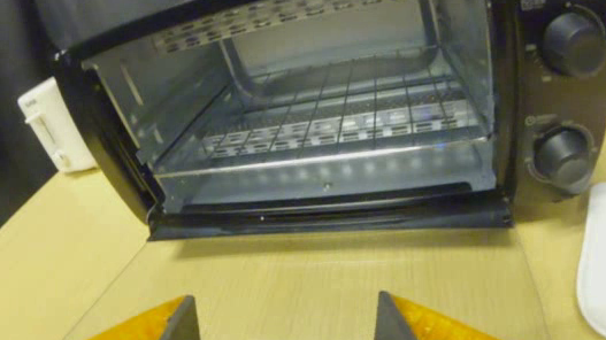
Query: Going by depth from the camera, is the toaster oven at pixel (342, 90) the nearer one relative to the spot at pixel (426, 264)?
Result: No.
Query: What distance separates the spot at pixel (86, 82) from the camera? A rough figure will do.
Result: 22 cm.
Query: Where along the depth axis is the spot at pixel (584, 198), counting from the camera? A rough figure will do.
Result: 23 cm.
Query: Does the spot at pixel (553, 138) appear closer to the camera than the spot at pixel (382, 239) in this picture?
Result: Yes.
